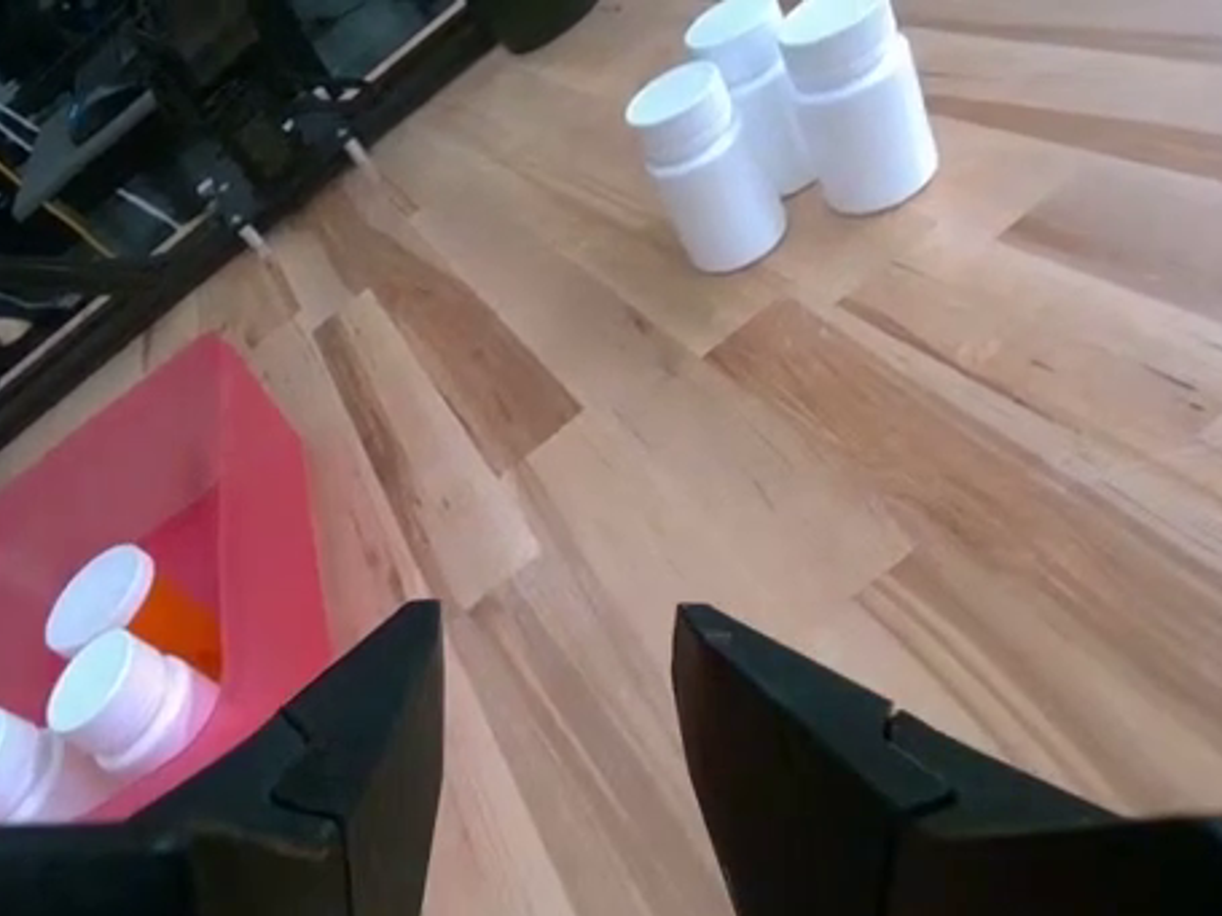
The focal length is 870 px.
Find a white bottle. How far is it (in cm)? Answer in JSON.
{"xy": [715, 186], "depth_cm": 32.3}
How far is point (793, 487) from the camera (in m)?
0.266
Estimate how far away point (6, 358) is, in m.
1.522
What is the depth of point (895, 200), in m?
0.318
